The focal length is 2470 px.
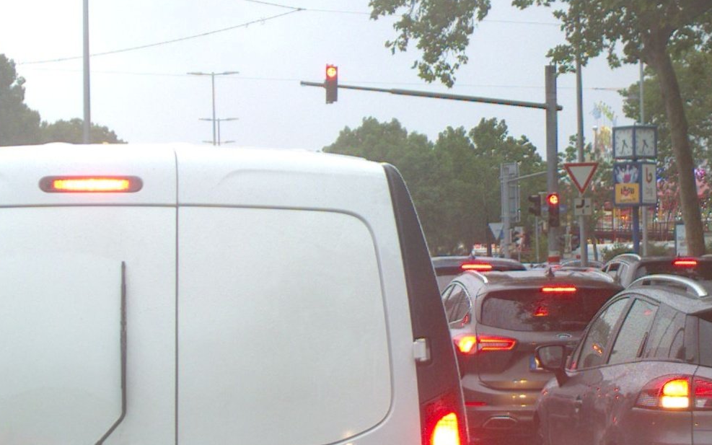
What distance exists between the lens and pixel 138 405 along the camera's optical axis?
545 cm

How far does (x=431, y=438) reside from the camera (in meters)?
5.54

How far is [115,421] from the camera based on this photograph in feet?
17.9

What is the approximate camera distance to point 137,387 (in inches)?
215

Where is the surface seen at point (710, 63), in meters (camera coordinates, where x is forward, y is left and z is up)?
(43.98, -6.24, 2.77)

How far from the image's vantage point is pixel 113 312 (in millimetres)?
5483

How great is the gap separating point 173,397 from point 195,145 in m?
0.56

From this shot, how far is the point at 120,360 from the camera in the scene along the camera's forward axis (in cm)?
545

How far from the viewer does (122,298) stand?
5.47 meters

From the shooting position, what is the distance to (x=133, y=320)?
5464 millimetres

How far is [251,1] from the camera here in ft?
18.2

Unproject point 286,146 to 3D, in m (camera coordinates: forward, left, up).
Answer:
(5.51, 0.15, 0.17)

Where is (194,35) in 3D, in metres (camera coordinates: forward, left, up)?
(5.46, 0.36, 0.41)
